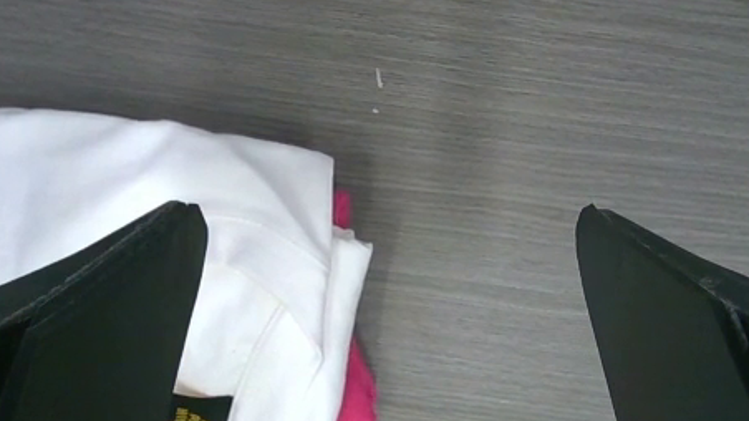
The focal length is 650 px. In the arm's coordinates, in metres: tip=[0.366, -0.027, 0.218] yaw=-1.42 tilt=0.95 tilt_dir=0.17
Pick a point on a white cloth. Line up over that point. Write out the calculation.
White cloth: pixel (7, 191)
Going straight down, the gripper lands at: (403, 201)
Offset right in the picture ≈ -0.184 m
Offset up in the picture ≈ 0.005 m
Picture right, in the arm's axes = (cos(yaw), sin(yaw)) = (cos(-1.42), sin(-1.42)) = (0.150, -0.989)
Picture up, in the arm's axes = (-sin(yaw), cos(yaw)) = (0.989, 0.150)
Move = offset right × picture right + offset up × picture up = -0.184 × (0.150, -0.989) + 0.005 × (0.989, 0.150) = (-0.023, 0.183) m
New position = tip + move = (0.366, -0.027) + (-0.023, 0.183) = (0.343, 0.156) m
Length of the move = √((-0.023)² + 0.183²) = 0.184 m
Already lined up (within 0.02 m)? 0.184 ≥ 0.02, so no
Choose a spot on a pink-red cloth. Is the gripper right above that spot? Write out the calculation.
Pink-red cloth: pixel (357, 420)
Going straight down, the gripper lands at: (403, 201)
Offset right in the picture ≈ -0.021 m
Offset up in the picture ≈ -0.106 m
Picture right, in the arm's axes = (cos(yaw), sin(yaw)) = (cos(-1.42), sin(-1.42)) = (0.150, -0.989)
Picture up, in the arm's axes = (-sin(yaw), cos(yaw)) = (0.989, 0.150)
Move = offset right × picture right + offset up × picture up = -0.021 × (0.150, -0.989) + (-0.106) × (0.989, 0.150) = (-0.108, 0.005) m
New position = tip + move = (0.366, -0.027) + (-0.108, 0.005) = (0.258, -0.022) m
Length of the move = √((-0.108)² + 0.005²) = 0.108 m
Lined up (within 0.02 m)? 0.108 ≥ 0.02, so no
